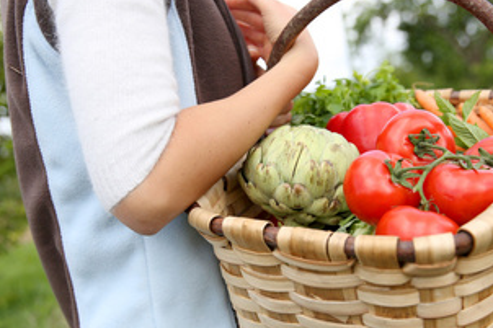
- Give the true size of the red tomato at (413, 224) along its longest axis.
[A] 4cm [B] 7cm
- B
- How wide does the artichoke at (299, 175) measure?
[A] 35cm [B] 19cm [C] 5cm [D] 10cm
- D
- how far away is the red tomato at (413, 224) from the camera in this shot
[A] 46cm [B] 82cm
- B
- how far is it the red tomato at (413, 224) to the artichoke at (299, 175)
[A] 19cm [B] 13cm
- B
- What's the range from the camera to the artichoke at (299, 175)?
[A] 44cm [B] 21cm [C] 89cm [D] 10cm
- C
